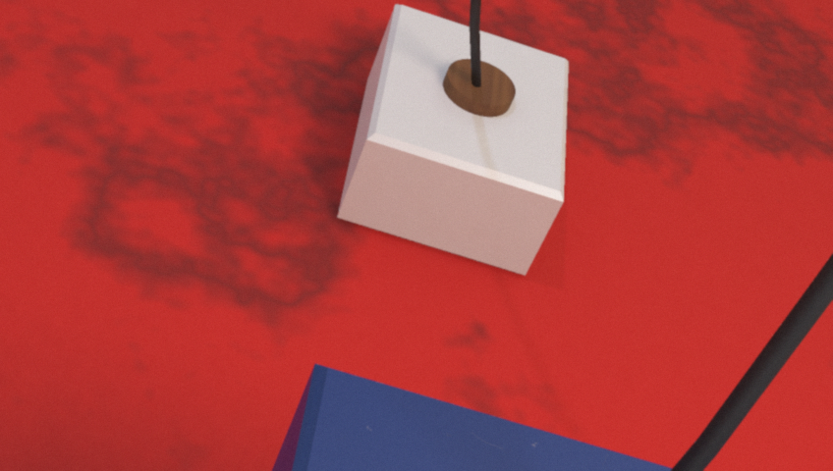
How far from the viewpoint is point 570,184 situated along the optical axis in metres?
0.511

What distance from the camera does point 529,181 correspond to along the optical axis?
442 millimetres

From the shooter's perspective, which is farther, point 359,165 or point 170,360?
point 359,165

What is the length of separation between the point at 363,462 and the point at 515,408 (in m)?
0.212

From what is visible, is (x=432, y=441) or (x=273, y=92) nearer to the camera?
(x=432, y=441)

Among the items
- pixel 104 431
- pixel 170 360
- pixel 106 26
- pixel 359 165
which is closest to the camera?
pixel 104 431

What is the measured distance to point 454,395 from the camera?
0.419 meters

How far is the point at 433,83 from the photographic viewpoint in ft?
1.520

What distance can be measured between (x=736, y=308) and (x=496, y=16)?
0.542ft

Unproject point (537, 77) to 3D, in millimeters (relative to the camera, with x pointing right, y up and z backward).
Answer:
(42, 55, -485)

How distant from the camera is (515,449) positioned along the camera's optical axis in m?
0.227

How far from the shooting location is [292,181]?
1.528 ft

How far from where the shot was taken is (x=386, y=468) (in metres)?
0.216

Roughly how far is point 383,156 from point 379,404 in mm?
220

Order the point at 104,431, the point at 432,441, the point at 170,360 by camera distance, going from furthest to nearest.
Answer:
the point at 170,360
the point at 104,431
the point at 432,441

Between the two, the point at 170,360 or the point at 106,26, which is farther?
the point at 106,26

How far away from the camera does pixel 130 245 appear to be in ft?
1.385

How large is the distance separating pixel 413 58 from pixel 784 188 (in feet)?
0.567

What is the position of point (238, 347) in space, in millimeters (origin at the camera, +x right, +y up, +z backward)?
(-52, -33, -407)

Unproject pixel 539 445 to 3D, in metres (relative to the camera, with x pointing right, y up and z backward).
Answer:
(0.020, -0.034, -0.229)

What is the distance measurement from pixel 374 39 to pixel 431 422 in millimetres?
331

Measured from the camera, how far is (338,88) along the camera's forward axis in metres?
0.510

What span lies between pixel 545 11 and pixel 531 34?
0.86 inches
